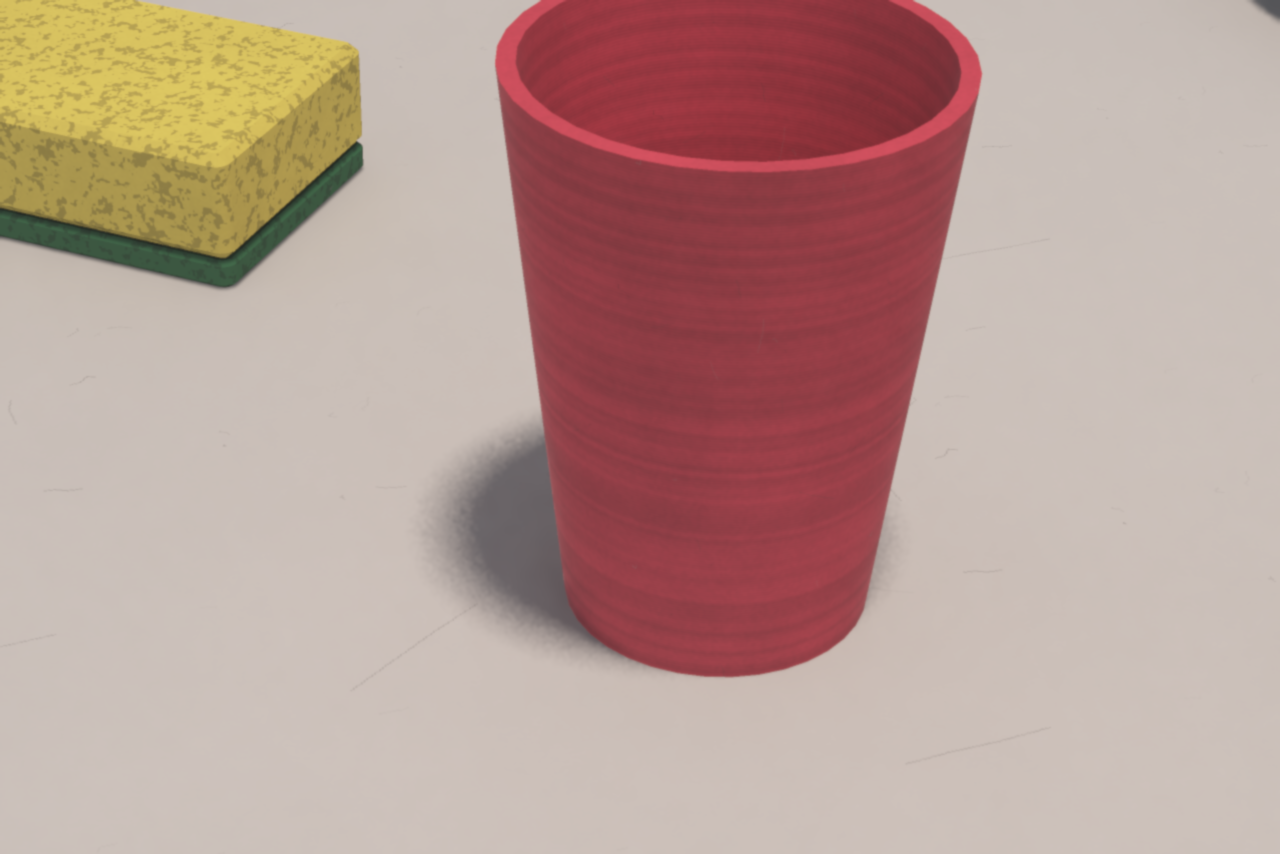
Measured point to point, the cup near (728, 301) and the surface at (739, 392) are 1.6 cm apart.
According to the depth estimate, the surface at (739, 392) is 39.3 cm from the camera.
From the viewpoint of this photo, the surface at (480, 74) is 61.1 cm away.
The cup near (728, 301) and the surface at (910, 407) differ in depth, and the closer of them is the cup near (728, 301).
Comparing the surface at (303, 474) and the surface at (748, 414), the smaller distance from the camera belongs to the surface at (748, 414).
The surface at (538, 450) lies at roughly 48.2 cm from the camera.
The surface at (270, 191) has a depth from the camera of 53.3 cm.
